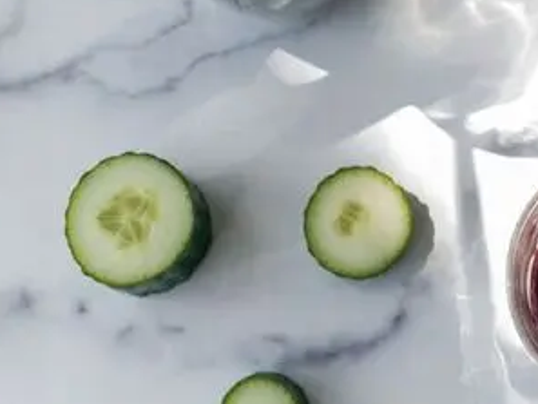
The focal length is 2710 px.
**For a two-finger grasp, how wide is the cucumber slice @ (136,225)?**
roughly 1.7 in

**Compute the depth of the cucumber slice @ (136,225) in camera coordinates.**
About 33.5 in from the camera.

